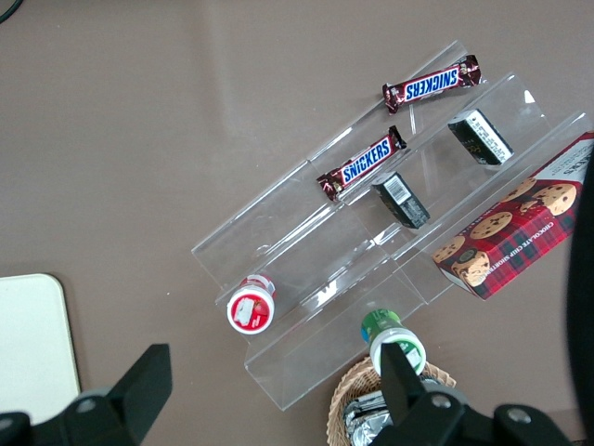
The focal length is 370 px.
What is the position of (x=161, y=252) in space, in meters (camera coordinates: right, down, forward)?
(-0.226, 0.051, 0.591)

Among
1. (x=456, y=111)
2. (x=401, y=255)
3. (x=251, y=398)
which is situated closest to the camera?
(x=401, y=255)

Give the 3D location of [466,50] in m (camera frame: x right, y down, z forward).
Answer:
(0.253, -0.263, 0.575)

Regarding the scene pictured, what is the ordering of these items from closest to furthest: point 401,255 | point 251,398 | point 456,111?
point 401,255
point 456,111
point 251,398

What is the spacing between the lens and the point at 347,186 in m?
0.510

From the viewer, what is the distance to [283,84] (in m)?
0.572

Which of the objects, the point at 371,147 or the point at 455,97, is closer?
the point at 371,147

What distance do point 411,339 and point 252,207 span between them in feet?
1.062

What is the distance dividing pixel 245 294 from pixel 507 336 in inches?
18.15

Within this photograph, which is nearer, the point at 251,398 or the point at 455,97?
the point at 455,97

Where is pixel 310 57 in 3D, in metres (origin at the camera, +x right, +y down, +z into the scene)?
(0.012, -0.251, 0.569)

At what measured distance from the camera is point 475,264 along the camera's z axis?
366 mm

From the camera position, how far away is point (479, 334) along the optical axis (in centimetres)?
61.4

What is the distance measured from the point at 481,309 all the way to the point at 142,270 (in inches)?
21.87

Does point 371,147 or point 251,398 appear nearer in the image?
point 371,147

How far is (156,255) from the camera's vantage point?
59.2 cm

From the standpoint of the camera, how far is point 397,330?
36.7cm

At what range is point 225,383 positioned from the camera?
2.017ft

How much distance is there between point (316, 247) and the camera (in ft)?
1.952

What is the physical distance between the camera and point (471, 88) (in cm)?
56.1

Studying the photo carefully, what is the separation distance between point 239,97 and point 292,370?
0.415 metres

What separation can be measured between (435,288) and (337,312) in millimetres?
134

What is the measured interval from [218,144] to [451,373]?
53.7 centimetres
